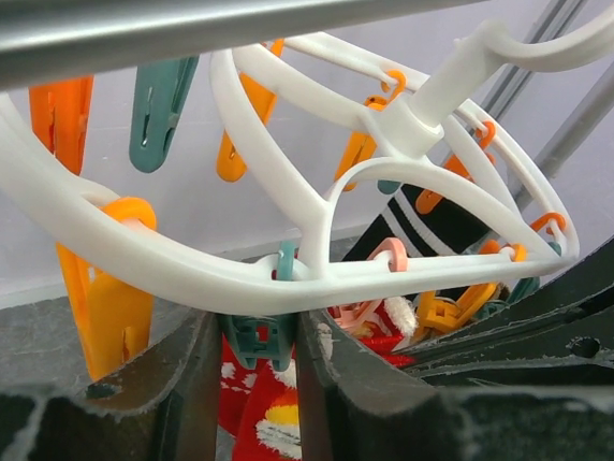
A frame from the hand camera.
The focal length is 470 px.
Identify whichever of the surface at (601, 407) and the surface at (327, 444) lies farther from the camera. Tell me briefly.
The farther one is the surface at (327, 444).
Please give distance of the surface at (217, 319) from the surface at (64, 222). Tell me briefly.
Somewhere around 1.8 inches.
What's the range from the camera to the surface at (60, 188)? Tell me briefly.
Its depth is about 3.6 inches.
